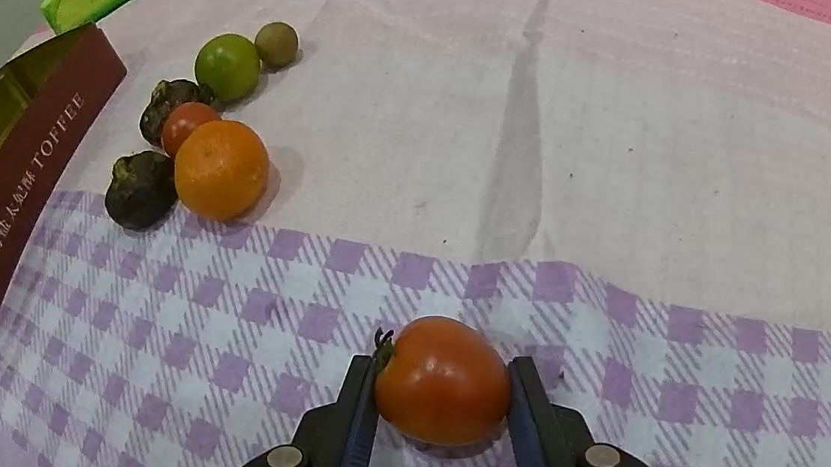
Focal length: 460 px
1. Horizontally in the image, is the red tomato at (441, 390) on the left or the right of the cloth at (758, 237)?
left
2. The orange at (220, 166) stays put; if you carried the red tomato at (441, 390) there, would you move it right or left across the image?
left
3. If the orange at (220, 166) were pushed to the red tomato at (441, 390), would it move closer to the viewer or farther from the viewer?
closer
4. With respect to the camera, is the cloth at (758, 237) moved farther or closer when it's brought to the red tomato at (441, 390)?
closer
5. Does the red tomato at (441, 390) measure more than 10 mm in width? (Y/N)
Y.
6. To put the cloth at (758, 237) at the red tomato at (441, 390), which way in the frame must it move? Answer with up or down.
down
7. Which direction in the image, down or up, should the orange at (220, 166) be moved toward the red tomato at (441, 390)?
down
